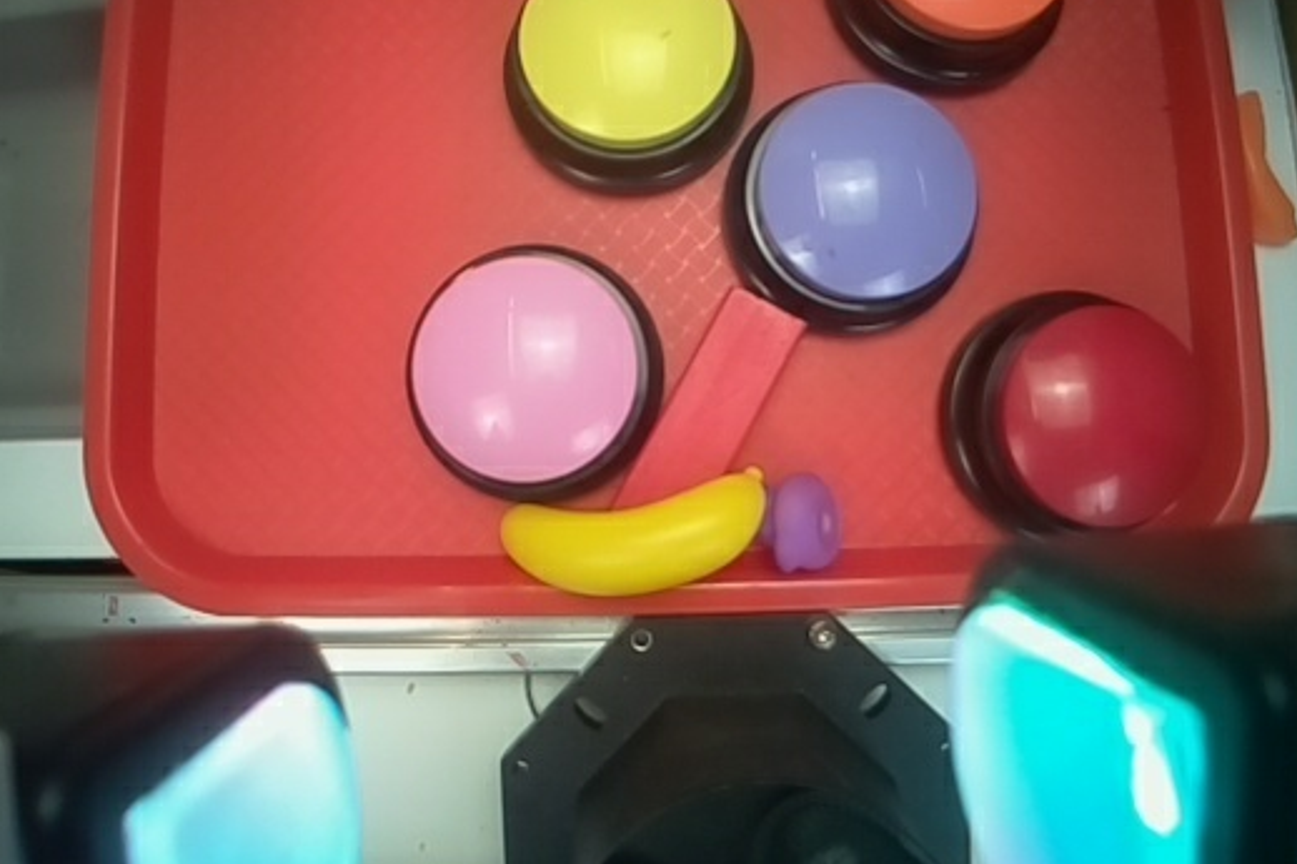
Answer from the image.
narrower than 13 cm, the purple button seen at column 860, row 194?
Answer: yes
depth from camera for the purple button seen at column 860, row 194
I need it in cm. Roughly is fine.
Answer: Somewhere near 26 cm.
